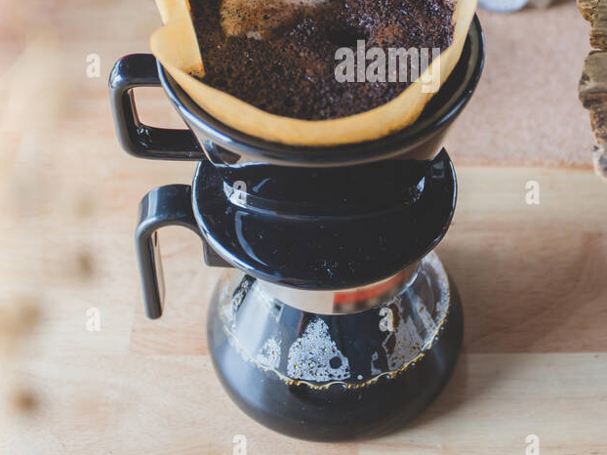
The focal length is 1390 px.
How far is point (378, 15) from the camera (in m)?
0.508
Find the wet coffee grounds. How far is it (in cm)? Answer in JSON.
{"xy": [316, 25], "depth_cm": 50.6}
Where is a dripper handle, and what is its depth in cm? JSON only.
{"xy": [148, 238], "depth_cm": 55.2}
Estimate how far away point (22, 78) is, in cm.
71.7
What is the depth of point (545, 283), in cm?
63.7
